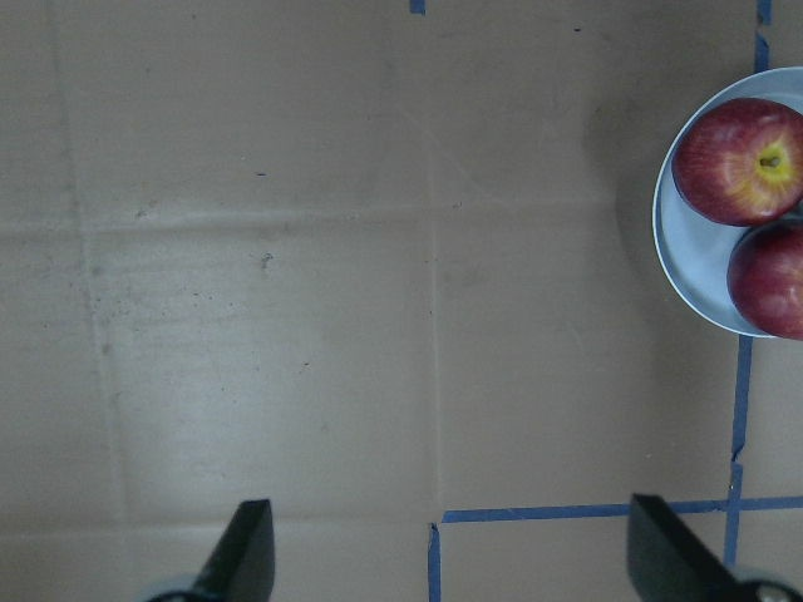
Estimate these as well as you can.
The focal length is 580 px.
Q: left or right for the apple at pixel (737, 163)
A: right
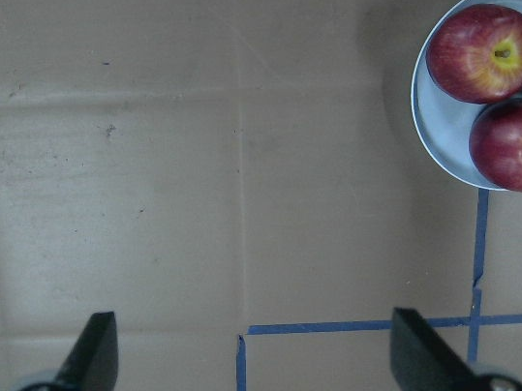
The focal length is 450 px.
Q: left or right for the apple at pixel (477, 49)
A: right
